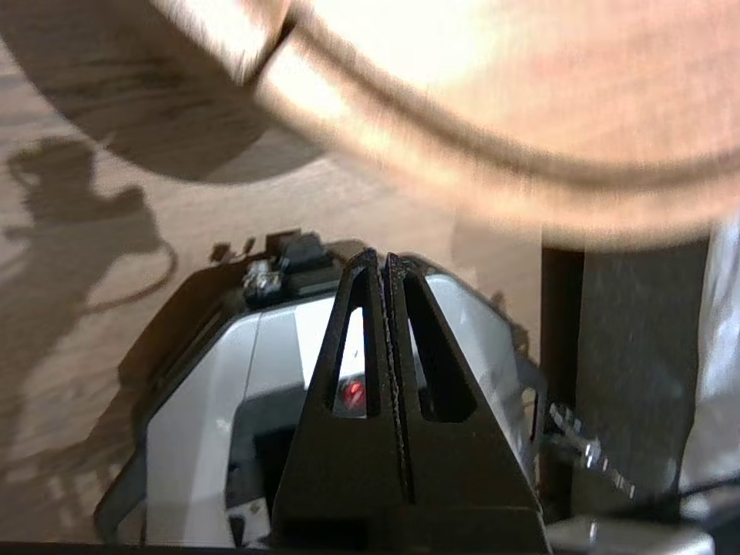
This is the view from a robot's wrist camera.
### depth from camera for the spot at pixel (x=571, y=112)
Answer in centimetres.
15.2 cm

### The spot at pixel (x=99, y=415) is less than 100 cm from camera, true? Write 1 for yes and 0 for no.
1

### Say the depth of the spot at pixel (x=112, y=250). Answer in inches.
25.8 in

